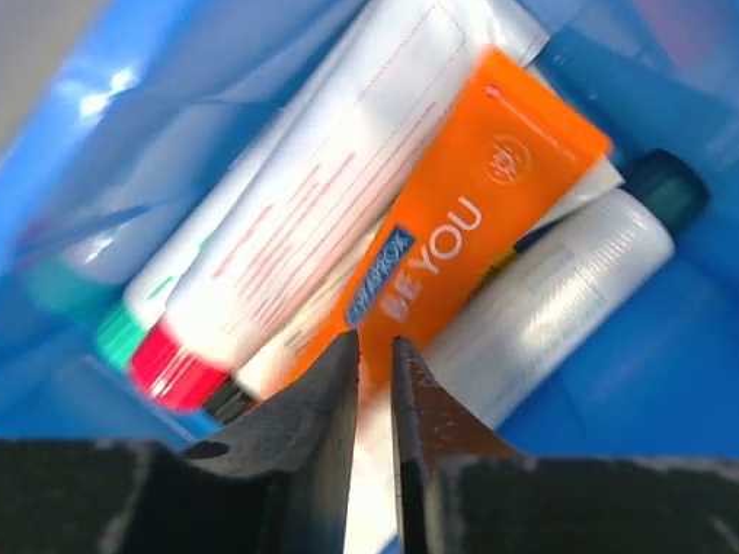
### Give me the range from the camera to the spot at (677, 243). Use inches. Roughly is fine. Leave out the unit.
7

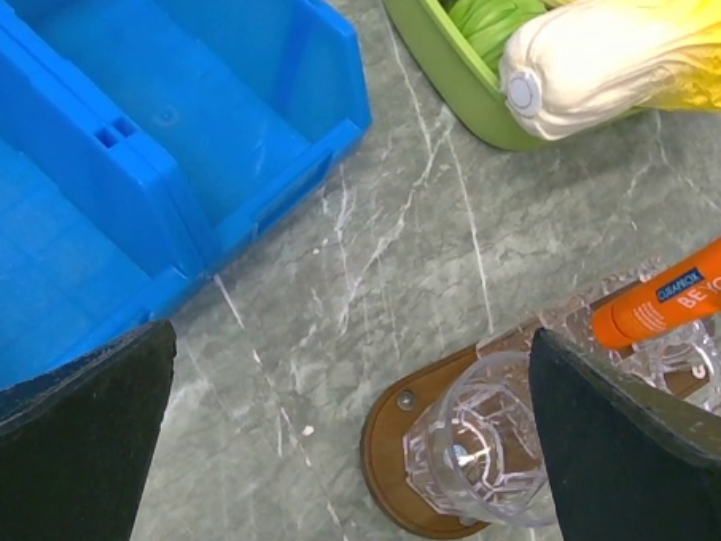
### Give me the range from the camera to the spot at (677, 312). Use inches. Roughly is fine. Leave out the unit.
13

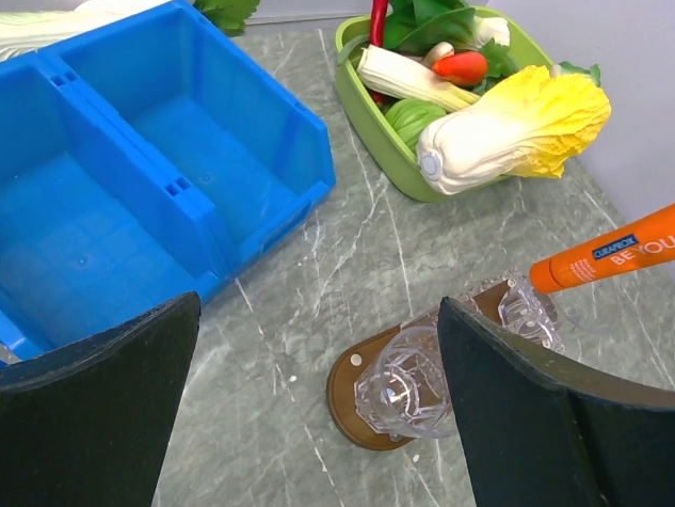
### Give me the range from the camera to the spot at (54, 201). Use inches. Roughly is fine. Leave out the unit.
16

